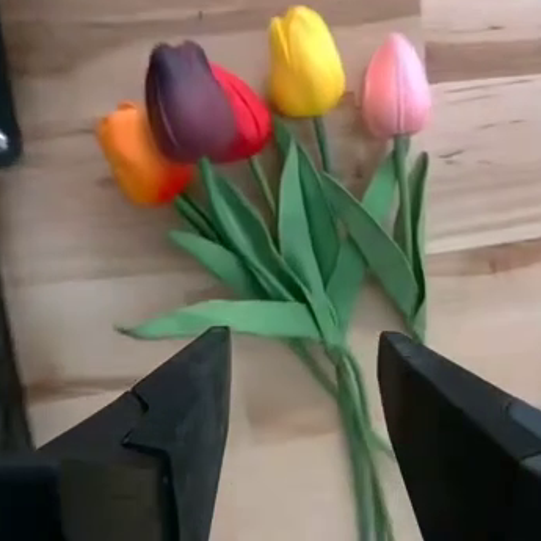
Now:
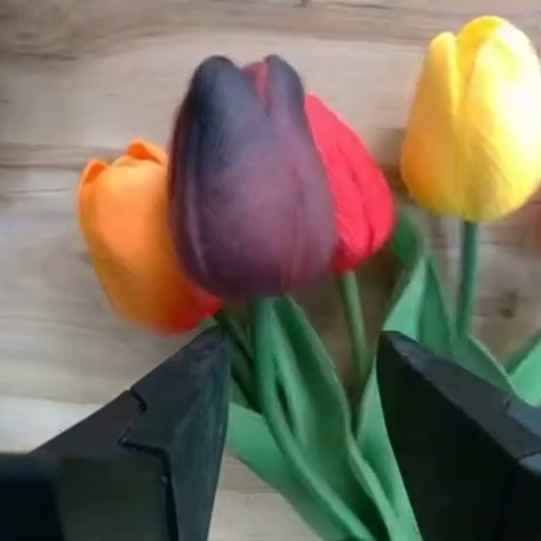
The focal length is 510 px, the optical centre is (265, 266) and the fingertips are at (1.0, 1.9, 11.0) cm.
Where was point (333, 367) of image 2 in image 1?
[259, 216]
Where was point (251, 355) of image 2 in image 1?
[207, 214]
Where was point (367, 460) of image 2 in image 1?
[293, 270]
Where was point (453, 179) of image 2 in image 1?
[296, 93]
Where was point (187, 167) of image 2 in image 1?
[157, 96]
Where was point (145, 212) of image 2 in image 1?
[139, 132]
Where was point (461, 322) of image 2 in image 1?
[325, 176]
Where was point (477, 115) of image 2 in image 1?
[298, 54]
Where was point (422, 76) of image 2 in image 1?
[269, 42]
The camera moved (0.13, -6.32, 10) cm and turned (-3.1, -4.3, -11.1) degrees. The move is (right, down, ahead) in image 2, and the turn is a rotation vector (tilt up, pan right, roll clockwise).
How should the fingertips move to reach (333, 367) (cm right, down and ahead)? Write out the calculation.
In image 1: (259, 216)
Lens distortion: small
Without the rotation = (259, 216) rotated by (3.1, 4.3, 11.1) degrees = (310, 191)
Shift in y = 191 - 367 = -176 px
Pixels from centre = 191 - 266 = -75 px
Depth = (focal length · move down - pixels from centre · move ahead) / shift = (510 · (-6.32) - (-75) · 10) / (-176) = (-3223.2 - (-750)) / (-176) = -2473.2 / (-176) = 14.1 cm
Right of the camera = (x - centre x) · depth / focal length = (333 - 265) · 14.1 / 510 = 1.9 cm
Down from the camera = (y - centre y) · depth / focal length = (367 - 266) · 14.1 / 510 = 2.8 cm
Offset = (right, down, depth) - fingertips = (1.9, 2.8, 14.1) - (1.0, 1.9, 11.0) = (0.9, 0.9, 3.1) cm
Between the fingers? no
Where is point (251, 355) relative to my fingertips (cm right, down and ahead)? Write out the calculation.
In image 1: (207, 214)
Lens distortion: small
Without the rotation = (207, 214) rotated by (3.1, 4.3, 11.1) degrees = (259, 180)
Shift in y = 180 - 355 = -175 px
Pixels from centre = 180 - 266 = -86 px
Depth = (focal length · move down - pixels from centre · move ahead) / shift = (510 · (-6.32) - (-86) · 10) / (-175) = (-3223.2 - (-860)) / (-175) = -2363.2 / (-175) = 13.5 cm
Right of the camera = (x - centre x) · depth / focal length = (251 - 265) · 13.5 / 510 = -0.4 cm
Down from the camera = (y - centre y) · depth / focal length = (355 - 266) · 13.5 / 510 = 2.4 cm
Offset = (right, down, depth) - fingertips = (-0.4, 2.4, 13.5) - (1.0, 1.9, 11.0) = (-1.4, 0.5, 2.5) cm
Between the fingers? no
